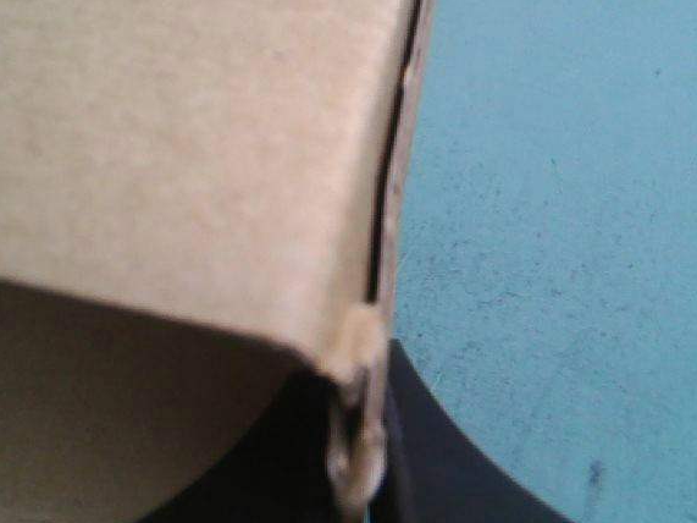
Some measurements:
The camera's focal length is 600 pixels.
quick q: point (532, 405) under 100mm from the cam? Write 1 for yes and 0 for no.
0
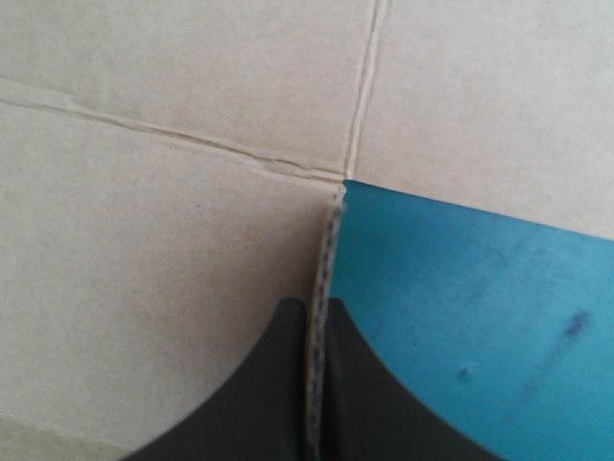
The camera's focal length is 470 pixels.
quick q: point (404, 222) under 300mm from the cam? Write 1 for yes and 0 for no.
1
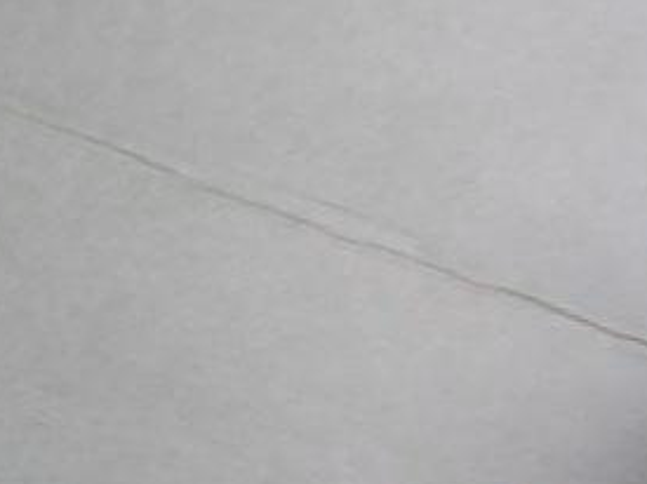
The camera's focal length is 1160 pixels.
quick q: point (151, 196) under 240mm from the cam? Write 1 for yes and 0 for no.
0
